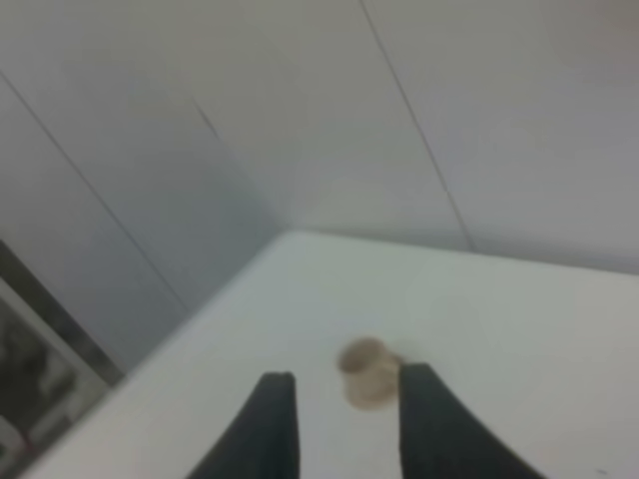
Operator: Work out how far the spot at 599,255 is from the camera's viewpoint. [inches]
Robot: 23.9 inches
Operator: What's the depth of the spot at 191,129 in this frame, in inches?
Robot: 36.8 inches
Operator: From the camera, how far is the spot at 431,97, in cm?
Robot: 59.6 centimeters
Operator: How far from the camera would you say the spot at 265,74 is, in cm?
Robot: 73.4 centimeters
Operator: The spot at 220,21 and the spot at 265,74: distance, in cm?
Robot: 7.8 centimeters
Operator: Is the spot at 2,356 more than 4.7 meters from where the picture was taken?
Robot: No
